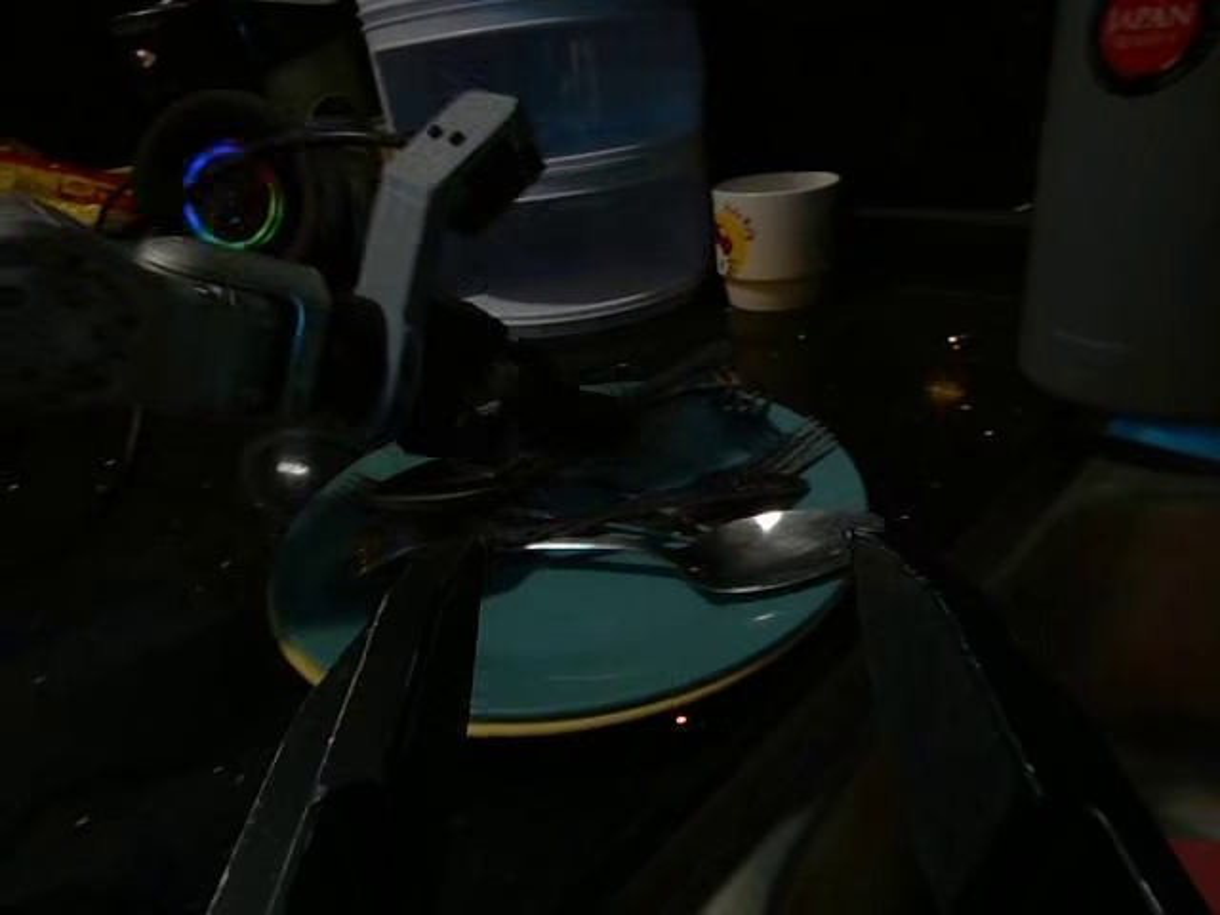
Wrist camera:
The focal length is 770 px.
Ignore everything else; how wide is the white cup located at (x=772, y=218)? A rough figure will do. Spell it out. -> eight centimetres
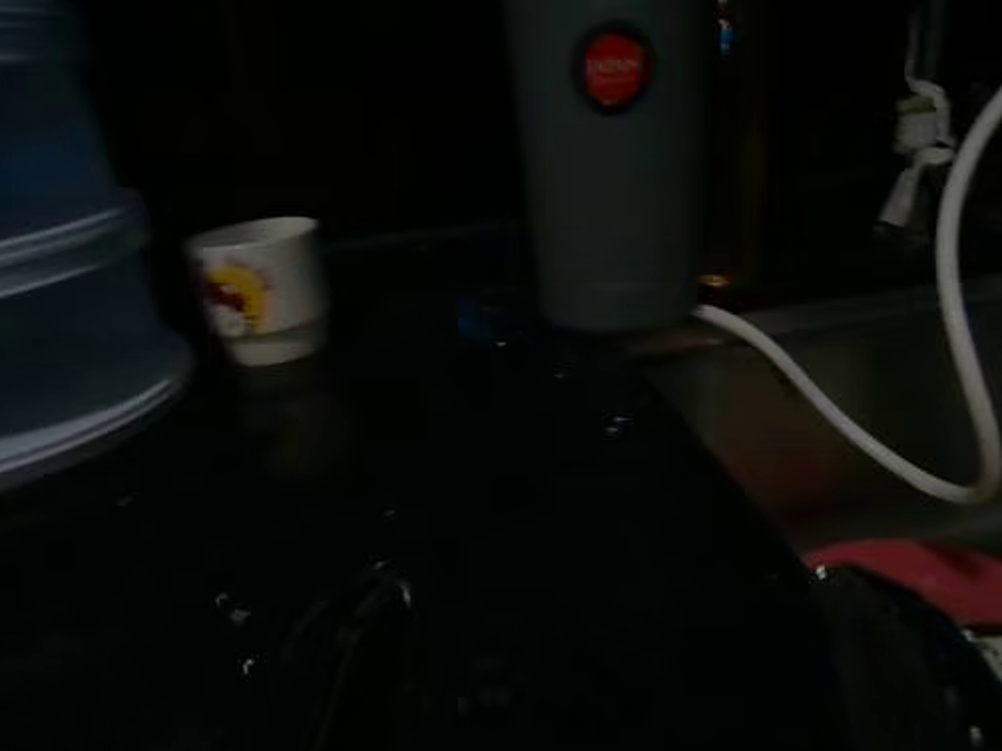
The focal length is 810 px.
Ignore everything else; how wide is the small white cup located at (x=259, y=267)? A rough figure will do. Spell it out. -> eight centimetres
